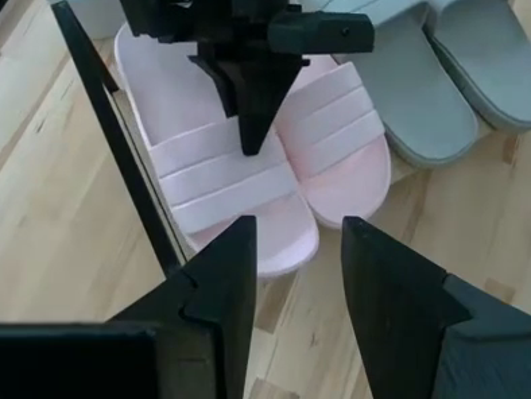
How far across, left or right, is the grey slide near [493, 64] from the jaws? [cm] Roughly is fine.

right 21 centimeters

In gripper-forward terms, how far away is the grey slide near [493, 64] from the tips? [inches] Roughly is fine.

13 inches

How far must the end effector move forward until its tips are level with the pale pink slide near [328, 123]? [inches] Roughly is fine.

10 inches

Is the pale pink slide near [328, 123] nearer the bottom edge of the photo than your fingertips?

no

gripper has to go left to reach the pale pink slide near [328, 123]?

no

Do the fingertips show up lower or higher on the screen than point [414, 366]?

higher

